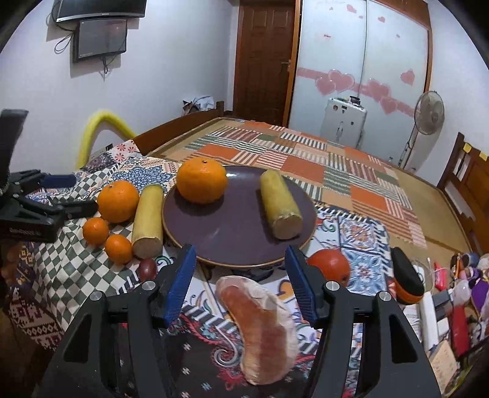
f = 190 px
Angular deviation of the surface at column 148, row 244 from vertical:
3°
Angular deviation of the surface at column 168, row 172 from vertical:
90°
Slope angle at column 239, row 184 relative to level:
10°
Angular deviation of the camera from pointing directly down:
54°
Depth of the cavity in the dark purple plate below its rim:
0.017 m
